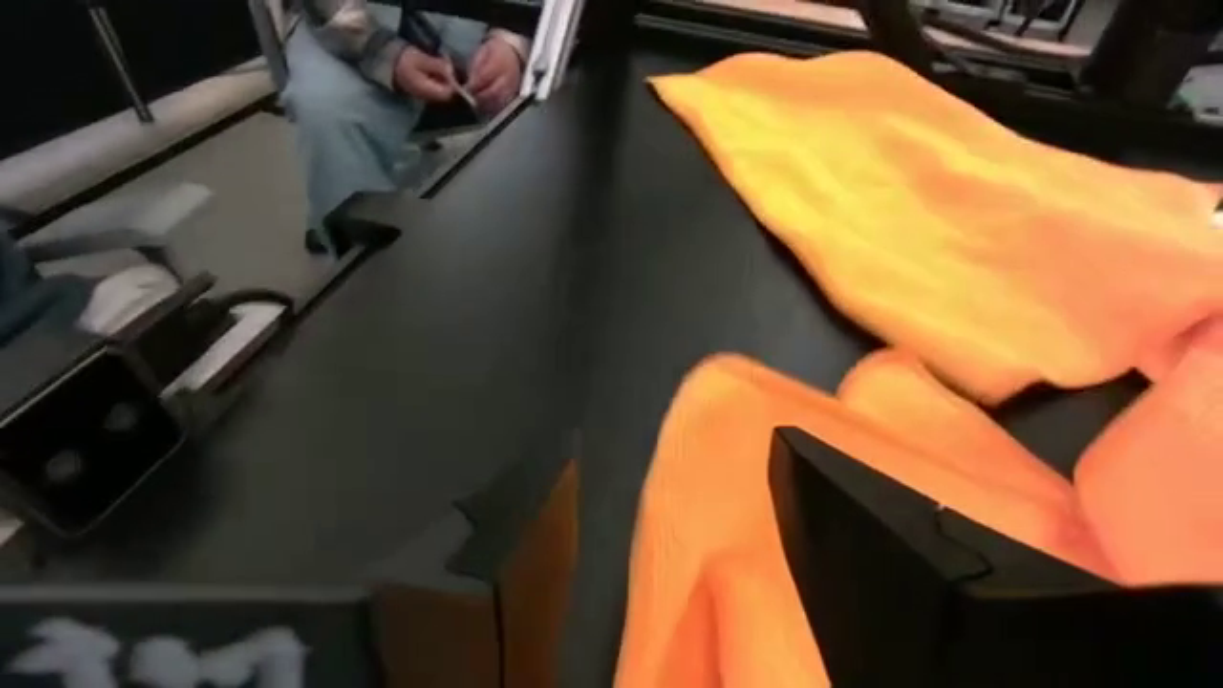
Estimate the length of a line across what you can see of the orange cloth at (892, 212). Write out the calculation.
True span ≈ 24.1 cm
Endpoints: (696, 135), (1187, 329)
Apparent span = √((1187 − 696)² + (329 − 135)²) = 528 px
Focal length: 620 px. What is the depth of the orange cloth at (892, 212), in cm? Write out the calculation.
Distance = focal length × true span ÷ apparent span = 620 × 24.1 ÷ 528 = 28.3 cm
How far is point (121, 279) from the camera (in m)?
0.62
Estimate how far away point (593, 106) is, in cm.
38.5
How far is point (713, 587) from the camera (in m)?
0.17
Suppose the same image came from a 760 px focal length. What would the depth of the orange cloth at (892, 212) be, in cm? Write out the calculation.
Distance = focal length × true span ÷ apparent span = 760 × 24.1 ÷ 528 = 34.7 cm
